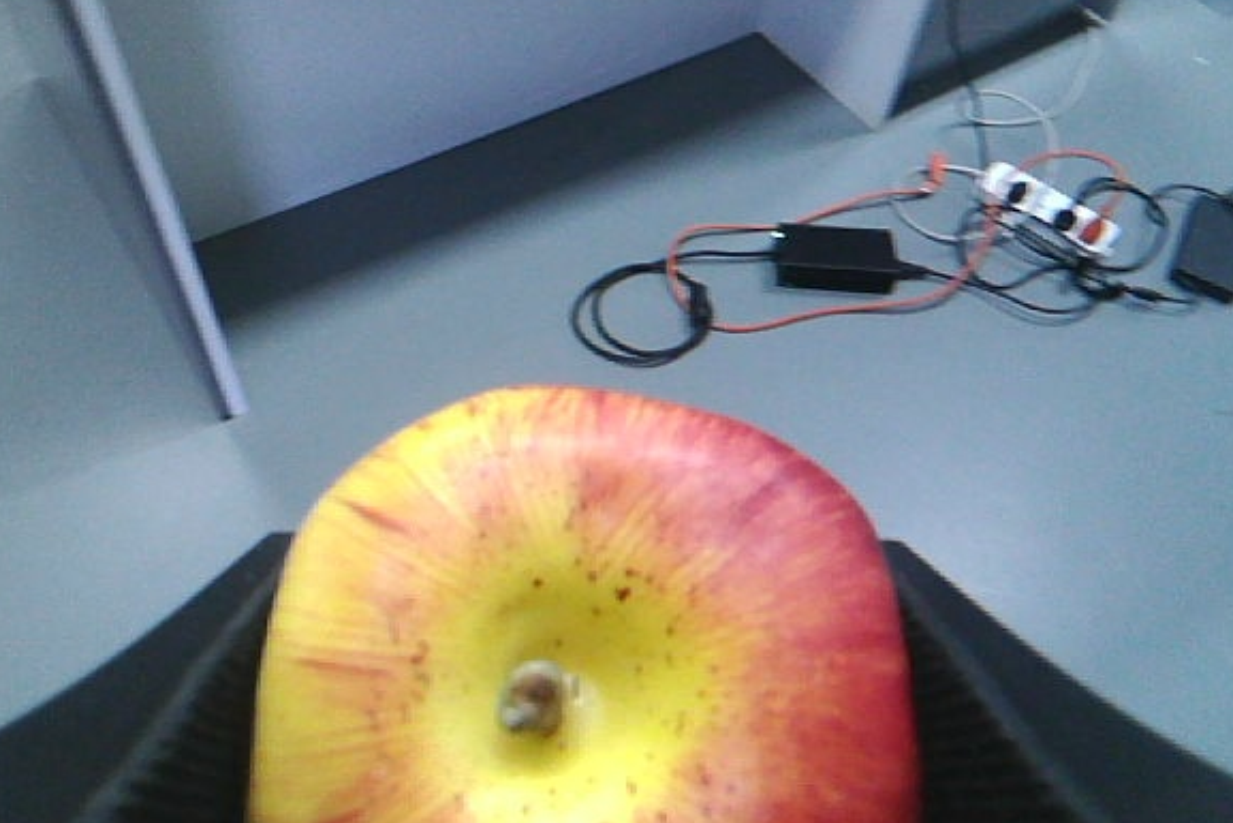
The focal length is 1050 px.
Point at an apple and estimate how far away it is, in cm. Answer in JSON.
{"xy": [584, 648], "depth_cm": 9.4}
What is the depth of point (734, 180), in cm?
168.8
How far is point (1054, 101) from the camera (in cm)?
189.3
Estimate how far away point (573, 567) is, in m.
0.094
